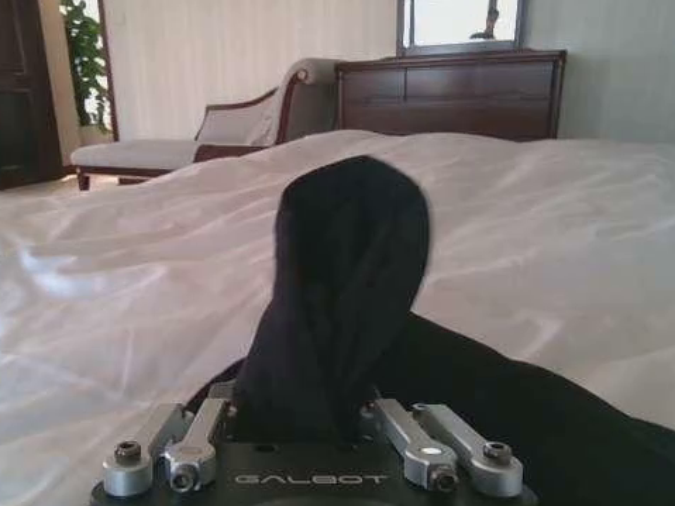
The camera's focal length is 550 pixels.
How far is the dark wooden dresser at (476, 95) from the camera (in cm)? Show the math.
True size ≈ 112.8 cm
Edge pixels: (338, 95), (560, 95)
Size in the image = 560 − 338 = 222 px
Depth = focal length × true size / size in the image = 550 × 112.8 / 222 = 279.5 cm
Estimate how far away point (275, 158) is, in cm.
123.0
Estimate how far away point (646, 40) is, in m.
2.813
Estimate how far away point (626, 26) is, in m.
2.833
